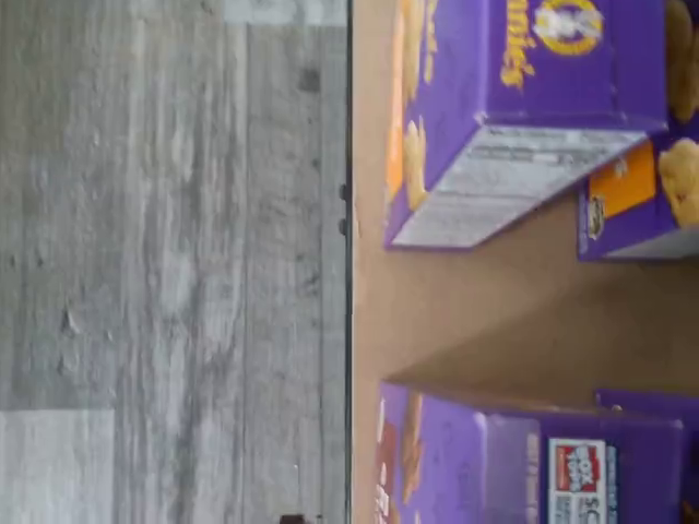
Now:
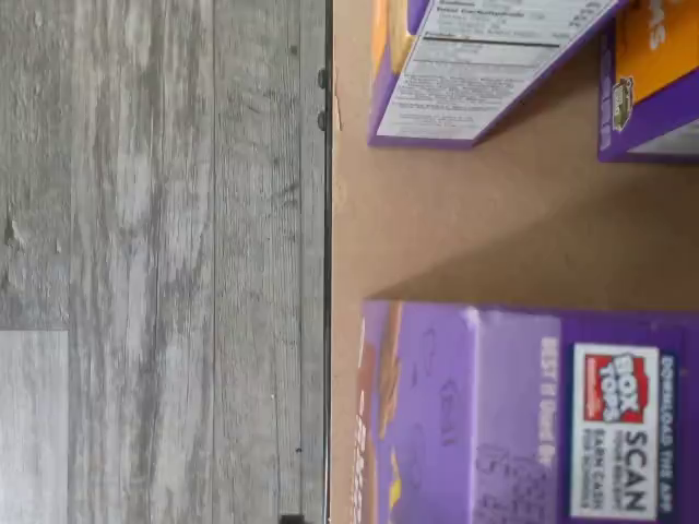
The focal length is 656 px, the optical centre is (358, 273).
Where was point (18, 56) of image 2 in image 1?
[78, 169]
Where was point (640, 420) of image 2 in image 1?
[594, 490]
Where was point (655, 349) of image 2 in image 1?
[603, 442]
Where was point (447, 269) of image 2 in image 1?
[451, 354]
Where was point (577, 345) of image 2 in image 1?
[550, 439]
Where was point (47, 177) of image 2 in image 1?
[101, 273]
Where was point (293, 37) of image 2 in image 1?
[315, 152]
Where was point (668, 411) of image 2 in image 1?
[613, 484]
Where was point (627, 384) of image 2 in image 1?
[585, 466]
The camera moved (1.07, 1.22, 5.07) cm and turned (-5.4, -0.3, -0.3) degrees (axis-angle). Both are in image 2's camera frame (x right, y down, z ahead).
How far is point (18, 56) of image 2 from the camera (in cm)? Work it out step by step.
Same point in image 1: (78, 169)
Lens distortion: small
With the camera's turn undone = (78, 169) rotated by (5.4, 0.3, 0.3) degrees = (77, 103)
Shift in x = 77 − 18 = 59 px
Pixels from centre = 77 − 358 = -281 px
Depth = (focal length × move right − pixels from centre × move ahead) ÷ shift = (656 × 1.07 − (-281) × 5.07) ÷ 59 = (701.92 − (-1424.67)) ÷ 59 = 2126.59 ÷ 59 = 36.0 cm
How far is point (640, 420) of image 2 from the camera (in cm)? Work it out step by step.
Same point in image 1: (594, 490)
Lens distortion: small
With the camera's turn undone = (594, 490) rotated by (5.4, 0.3, 0.3) degrees = (591, 425)
Shift in x = 591 − 640 = -49 px
Pixels from centre = 591 − 358 = 233 px
Depth = (focal length × move right − pixels from centre × move ahead) ÷ shift = (656 × 1.07 − 233 × 5.07) ÷ (-49) = (701.92 − 1181.31) ÷ (-49) = -479.39 ÷ (-49) = 9.8 cm
